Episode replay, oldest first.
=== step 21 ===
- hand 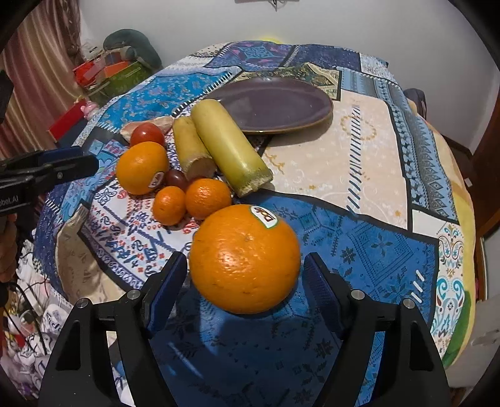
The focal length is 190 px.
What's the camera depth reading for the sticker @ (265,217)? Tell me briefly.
Estimated at 10.7 centimeters.
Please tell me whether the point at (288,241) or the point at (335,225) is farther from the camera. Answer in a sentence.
I think the point at (335,225).
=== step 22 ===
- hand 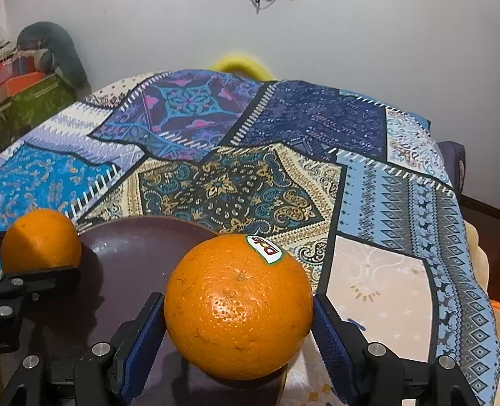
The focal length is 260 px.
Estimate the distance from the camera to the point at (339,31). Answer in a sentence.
I'd say 88.2 centimeters.
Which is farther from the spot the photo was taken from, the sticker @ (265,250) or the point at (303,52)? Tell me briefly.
The point at (303,52).
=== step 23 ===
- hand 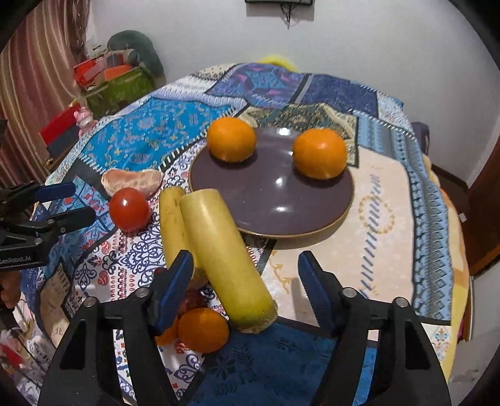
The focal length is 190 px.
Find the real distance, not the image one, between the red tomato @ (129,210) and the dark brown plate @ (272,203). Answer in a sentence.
That's roughly 15.0 centimeters.
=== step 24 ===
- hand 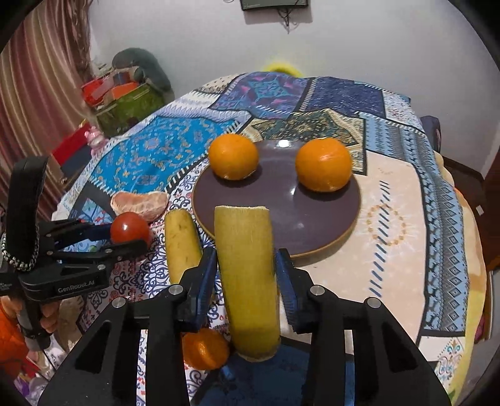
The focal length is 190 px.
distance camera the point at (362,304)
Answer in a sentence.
It's about 6.4 centimeters away.
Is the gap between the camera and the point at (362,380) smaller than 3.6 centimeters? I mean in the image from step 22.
nope
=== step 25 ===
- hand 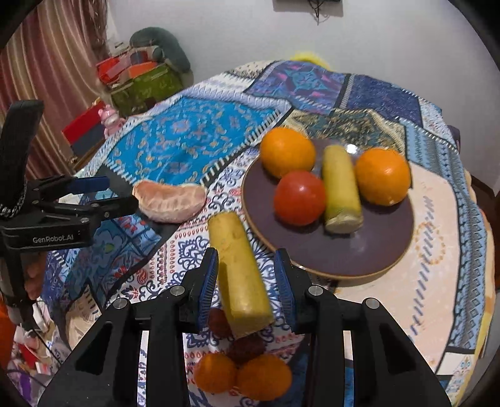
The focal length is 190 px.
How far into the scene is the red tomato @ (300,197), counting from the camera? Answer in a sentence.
I'd say 15.1 centimeters.
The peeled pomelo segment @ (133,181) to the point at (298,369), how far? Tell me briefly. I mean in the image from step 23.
About 26.4 centimeters.
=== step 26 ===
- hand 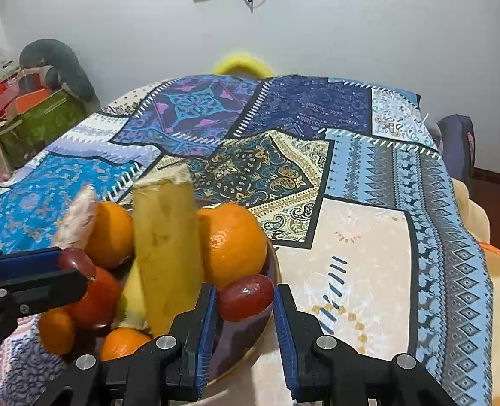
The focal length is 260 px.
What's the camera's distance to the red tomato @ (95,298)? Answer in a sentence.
It's roughly 14.9 centimeters from the lens.
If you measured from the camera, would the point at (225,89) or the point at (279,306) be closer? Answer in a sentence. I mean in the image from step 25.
The point at (279,306) sits closer.
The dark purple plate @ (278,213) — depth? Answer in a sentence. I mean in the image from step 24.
The camera is 20.7 centimeters from the dark purple plate @ (278,213).
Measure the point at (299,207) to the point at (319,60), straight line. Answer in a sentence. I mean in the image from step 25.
My estimate is 123.3 centimeters.
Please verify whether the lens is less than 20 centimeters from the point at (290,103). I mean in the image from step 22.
nope
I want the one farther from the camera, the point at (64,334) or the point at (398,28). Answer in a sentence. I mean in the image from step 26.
I'd go with the point at (398,28).
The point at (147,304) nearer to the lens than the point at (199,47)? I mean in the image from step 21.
yep
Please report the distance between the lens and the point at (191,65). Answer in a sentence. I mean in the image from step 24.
That's 112.3 centimeters.
